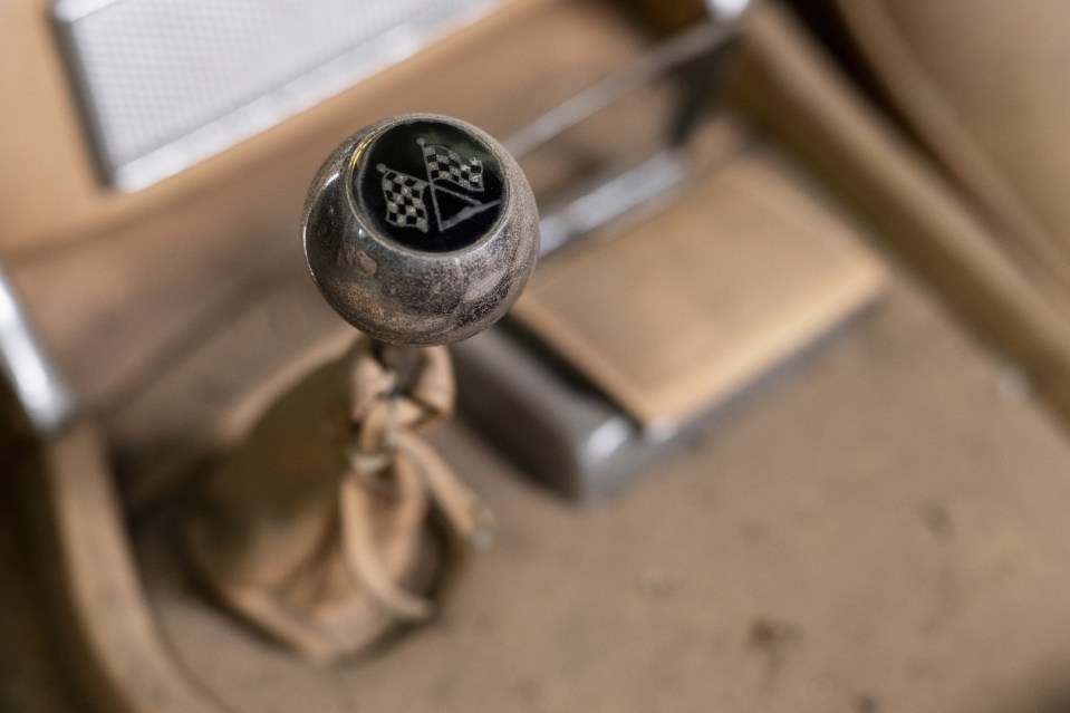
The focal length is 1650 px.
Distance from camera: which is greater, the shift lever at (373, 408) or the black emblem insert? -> The shift lever
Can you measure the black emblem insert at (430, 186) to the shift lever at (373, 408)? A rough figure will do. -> 0.11 meters
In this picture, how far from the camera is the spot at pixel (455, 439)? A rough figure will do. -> 0.58 meters
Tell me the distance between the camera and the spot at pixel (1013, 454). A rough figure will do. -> 0.59 meters
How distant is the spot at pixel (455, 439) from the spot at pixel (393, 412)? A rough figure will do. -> 0.14 meters
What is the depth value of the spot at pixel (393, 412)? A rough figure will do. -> 0.43 meters
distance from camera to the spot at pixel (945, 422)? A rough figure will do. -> 0.60 meters
